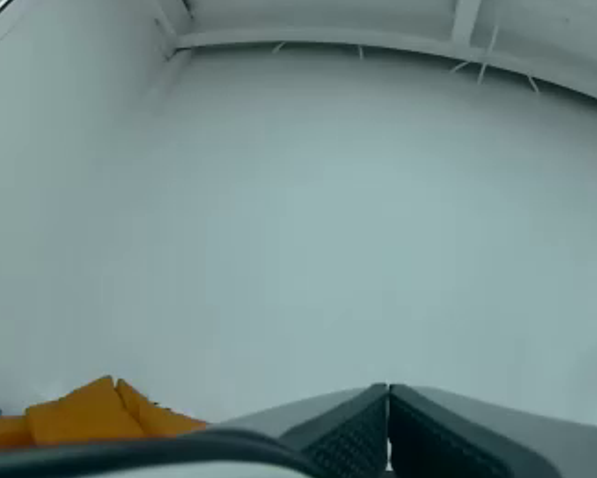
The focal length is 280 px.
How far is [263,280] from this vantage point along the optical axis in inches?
45.95

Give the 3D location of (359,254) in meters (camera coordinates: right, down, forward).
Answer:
(0.239, 0.063, 1.093)

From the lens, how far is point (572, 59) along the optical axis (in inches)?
37.64

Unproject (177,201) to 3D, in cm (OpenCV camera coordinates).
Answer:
(-62.4, -19.0, 144.5)

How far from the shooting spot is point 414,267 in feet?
3.32

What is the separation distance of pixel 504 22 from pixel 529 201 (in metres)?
1.09

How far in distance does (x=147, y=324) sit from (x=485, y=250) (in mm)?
1520

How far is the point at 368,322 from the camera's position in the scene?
99.1 centimetres

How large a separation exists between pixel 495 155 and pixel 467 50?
666mm

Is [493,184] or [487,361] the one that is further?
[493,184]

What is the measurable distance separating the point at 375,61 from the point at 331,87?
1.139ft

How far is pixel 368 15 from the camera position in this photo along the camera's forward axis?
4.595 feet

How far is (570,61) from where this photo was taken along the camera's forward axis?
971 mm

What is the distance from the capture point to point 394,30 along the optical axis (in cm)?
140.0

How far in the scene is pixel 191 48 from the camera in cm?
195.7

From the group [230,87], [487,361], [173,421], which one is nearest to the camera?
[487,361]

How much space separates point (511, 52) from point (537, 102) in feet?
1.09

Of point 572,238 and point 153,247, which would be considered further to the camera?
point 153,247

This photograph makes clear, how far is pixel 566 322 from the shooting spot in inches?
29.12

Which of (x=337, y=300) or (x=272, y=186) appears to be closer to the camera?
(x=337, y=300)

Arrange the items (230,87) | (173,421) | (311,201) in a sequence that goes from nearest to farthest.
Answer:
(173,421) < (311,201) < (230,87)

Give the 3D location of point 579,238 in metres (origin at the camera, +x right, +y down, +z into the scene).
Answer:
(1.227, -0.014, 0.822)

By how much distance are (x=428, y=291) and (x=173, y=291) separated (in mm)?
1102
